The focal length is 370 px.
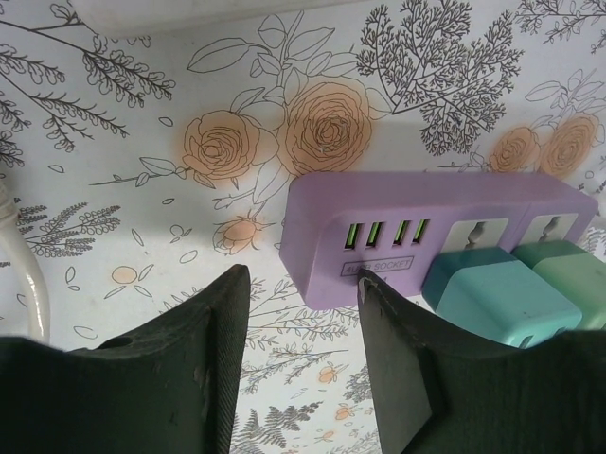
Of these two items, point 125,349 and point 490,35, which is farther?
point 490,35

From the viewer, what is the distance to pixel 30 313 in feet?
0.422

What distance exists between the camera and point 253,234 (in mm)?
159

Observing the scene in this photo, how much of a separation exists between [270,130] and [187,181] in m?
0.036

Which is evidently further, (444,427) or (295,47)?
(295,47)

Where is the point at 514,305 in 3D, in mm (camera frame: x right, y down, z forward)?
(79, 28, 135)

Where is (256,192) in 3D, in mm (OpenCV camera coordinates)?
(-17, -14, 149)

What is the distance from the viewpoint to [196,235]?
0.491 ft

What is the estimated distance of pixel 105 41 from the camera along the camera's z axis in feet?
0.343

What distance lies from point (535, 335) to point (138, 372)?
13.8cm

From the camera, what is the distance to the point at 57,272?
0.452 feet

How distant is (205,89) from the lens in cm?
12.1

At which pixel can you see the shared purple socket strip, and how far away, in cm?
[426, 194], 15.3 cm

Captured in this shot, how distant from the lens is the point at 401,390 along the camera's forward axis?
7.6cm

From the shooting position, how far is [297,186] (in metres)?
0.149

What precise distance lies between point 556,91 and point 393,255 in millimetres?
117

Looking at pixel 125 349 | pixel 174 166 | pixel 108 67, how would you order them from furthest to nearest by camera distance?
pixel 174 166
pixel 108 67
pixel 125 349

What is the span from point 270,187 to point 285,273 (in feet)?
0.158
